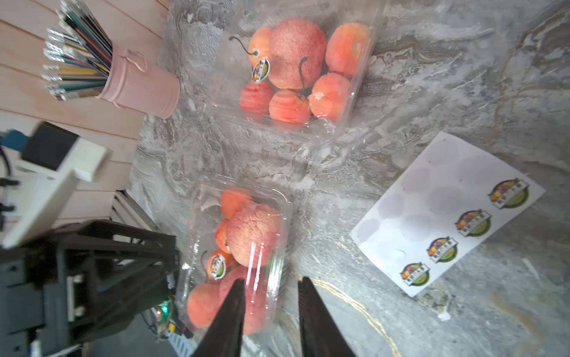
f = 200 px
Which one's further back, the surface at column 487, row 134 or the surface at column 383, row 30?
The surface at column 383, row 30.

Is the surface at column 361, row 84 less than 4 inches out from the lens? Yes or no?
No.

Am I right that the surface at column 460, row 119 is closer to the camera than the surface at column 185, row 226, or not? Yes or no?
Yes.

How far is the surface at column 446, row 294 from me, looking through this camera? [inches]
About 6.5 inches.

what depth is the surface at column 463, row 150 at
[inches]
About 6.3 inches.

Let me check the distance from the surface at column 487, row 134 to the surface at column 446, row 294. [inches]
About 4.9 inches.

